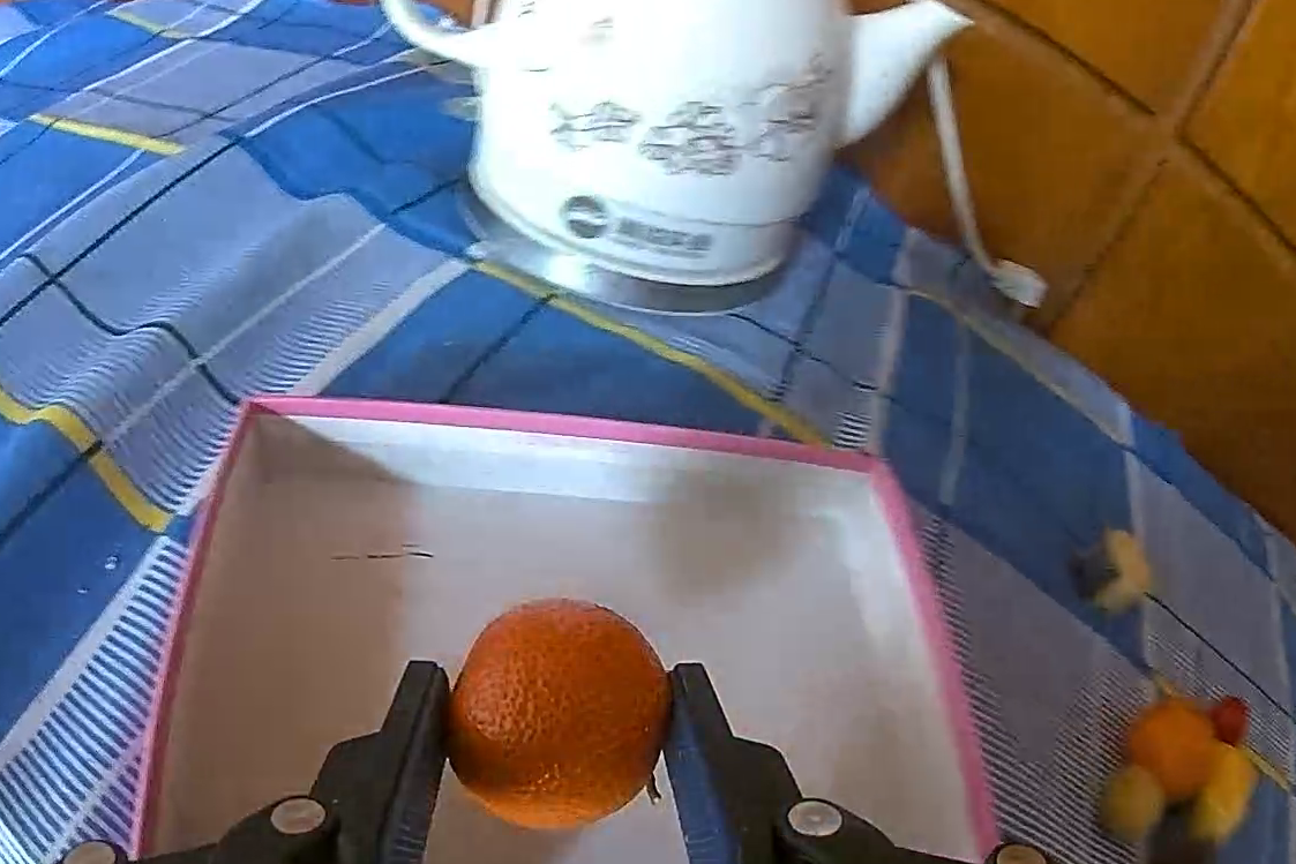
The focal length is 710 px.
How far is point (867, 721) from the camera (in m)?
0.18
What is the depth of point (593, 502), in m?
0.20
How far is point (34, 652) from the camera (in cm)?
14.6
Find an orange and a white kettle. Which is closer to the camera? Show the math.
Orange: pixel (560, 703), depth: about 10.1 cm
White kettle: pixel (675, 68), depth: about 20.0 cm
Depths: 10.1 < 20.0
Answer: orange
